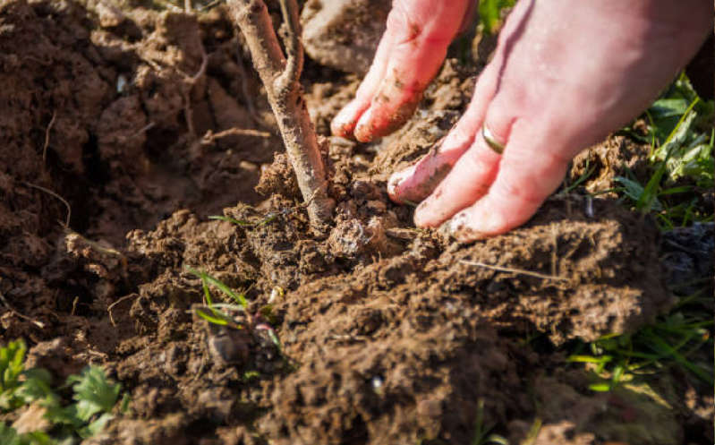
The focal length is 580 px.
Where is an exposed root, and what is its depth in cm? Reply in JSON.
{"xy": [514, 270], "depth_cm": 31.6}
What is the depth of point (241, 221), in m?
0.39
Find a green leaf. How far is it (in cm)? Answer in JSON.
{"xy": [93, 392], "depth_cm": 30.1}
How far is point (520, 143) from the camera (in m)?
0.30
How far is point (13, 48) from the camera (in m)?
0.46
